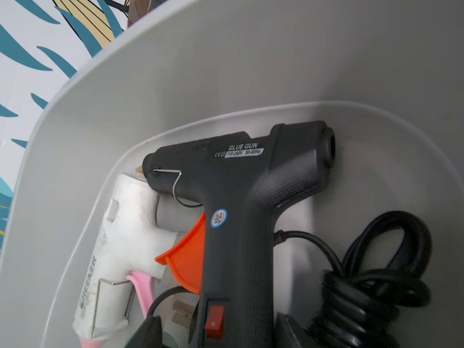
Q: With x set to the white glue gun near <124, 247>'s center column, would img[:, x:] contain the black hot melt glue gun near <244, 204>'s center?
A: Yes
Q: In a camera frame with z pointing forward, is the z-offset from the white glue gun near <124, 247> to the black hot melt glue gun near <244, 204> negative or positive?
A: Negative
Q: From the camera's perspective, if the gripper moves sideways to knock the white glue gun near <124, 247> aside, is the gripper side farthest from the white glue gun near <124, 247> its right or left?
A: Right
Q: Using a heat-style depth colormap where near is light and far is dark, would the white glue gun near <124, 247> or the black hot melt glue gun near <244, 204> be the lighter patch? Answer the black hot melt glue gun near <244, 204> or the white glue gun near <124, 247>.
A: The black hot melt glue gun
